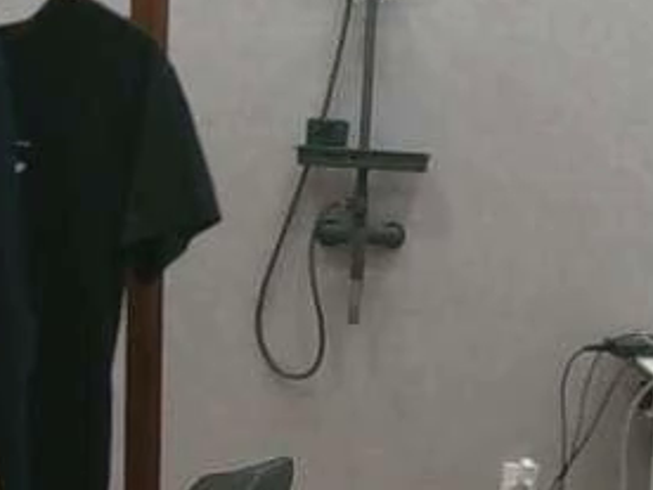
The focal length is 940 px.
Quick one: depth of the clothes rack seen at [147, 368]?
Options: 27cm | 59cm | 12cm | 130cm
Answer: 130cm
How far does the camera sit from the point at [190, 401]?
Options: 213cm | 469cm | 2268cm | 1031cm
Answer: 213cm
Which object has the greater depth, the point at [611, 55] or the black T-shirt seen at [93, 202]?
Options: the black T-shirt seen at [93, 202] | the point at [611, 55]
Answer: the point at [611, 55]
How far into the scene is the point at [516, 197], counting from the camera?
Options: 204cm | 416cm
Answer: 204cm
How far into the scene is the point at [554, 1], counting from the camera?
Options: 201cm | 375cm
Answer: 201cm
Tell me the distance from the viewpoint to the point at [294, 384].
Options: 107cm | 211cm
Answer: 211cm
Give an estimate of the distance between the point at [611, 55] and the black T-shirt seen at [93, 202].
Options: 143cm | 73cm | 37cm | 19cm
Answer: 143cm
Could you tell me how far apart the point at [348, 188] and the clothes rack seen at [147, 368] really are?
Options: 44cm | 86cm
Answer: 86cm
